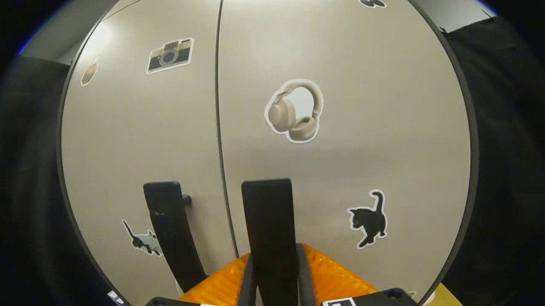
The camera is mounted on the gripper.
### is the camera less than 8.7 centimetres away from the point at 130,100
No

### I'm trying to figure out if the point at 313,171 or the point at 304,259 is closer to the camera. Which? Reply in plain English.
I'd say the point at 304,259.

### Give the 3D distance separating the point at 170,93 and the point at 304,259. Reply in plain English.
Looks like 18.9 centimetres.

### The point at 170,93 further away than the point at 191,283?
Yes

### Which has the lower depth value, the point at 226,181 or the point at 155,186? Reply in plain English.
The point at 155,186, by the look of it.

